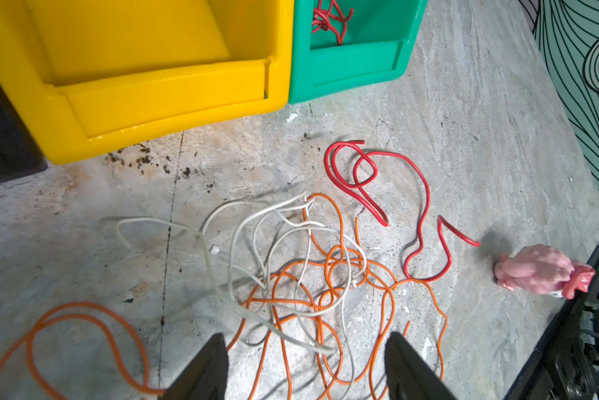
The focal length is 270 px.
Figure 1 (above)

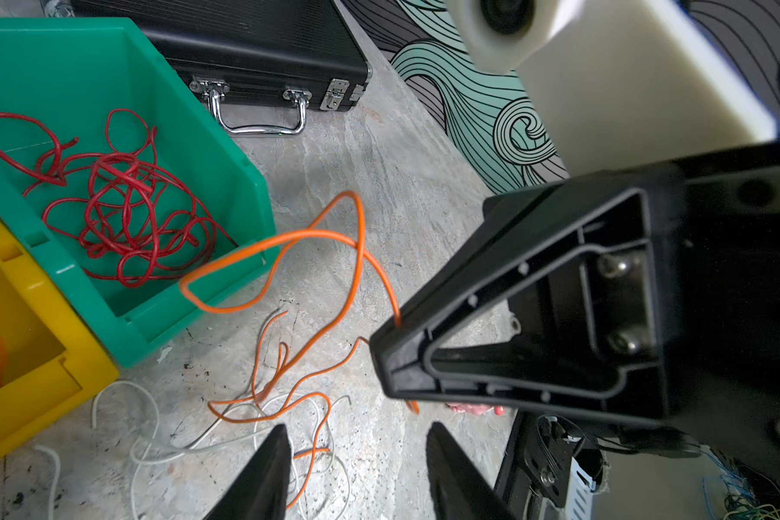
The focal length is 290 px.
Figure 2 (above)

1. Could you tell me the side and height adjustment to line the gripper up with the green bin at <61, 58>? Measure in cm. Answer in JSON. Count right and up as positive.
{"right_cm": -18.2, "up_cm": 11.5}
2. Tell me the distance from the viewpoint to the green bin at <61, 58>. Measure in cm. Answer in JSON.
{"value_cm": 18.2}
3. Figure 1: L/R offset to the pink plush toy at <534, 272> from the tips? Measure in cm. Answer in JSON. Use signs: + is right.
{"right_cm": 20.2}
